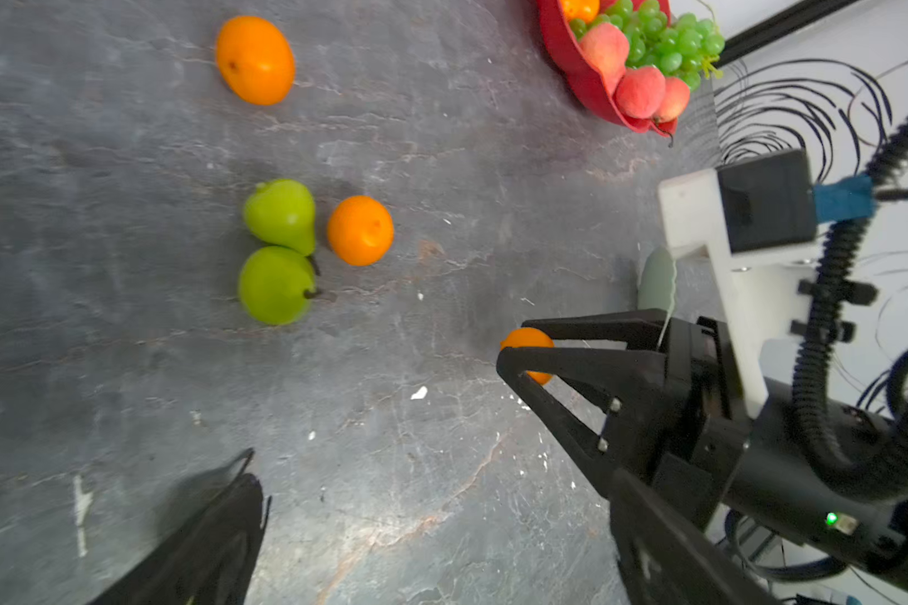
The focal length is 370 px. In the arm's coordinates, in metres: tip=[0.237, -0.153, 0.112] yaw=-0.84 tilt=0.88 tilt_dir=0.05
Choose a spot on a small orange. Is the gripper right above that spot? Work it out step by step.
Small orange: at (528, 337)
Where the gripper would land: (296, 425)
Error right in the image ≈ 0.113 m
Error up in the image ≈ 0.039 m
Image right, in the arm's axes = (cos(yaw), sin(yaw)) = (cos(-0.84), sin(-0.84)) = (0.667, -0.745)
Image up, in the arm's axes = (-sin(yaw), cos(yaw)) = (0.745, 0.667)
Move = error right · image right + error up · image up = 0.113 · (0.667, -0.745) + 0.039 · (0.745, 0.667) = (0.104, -0.058) m
Goal = tip + move = (0.237, -0.153) + (0.104, -0.058) = (0.341, -0.211) m
Distance to move = √(0.104² + (-0.058)²) = 0.119 m
Lined up (within 0.02 m)? 0.119 ≥ 0.02, so no
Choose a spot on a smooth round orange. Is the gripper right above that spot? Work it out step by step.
Smooth round orange: at (254, 54)
Where the gripper would land: (296, 425)
Error right in the image ≈ -0.036 m
Error up in the image ≈ 0.149 m
Image right, in the arm's axes = (cos(yaw), sin(yaw)) = (cos(-0.84), sin(-0.84)) = (0.667, -0.745)
Image up, in the arm's axes = (-sin(yaw), cos(yaw)) = (0.745, 0.667)
Move = error right · image right + error up · image up = -0.036 · (0.667, -0.745) + 0.149 · (0.745, 0.667) = (0.087, 0.126) m
Goal = tip + move = (0.237, -0.153) + (0.087, 0.126) = (0.324, -0.027) m
Distance to move = √(0.087² + 0.126²) = 0.153 m
Lined up (within 0.02 m)? 0.153 ≥ 0.02, so no
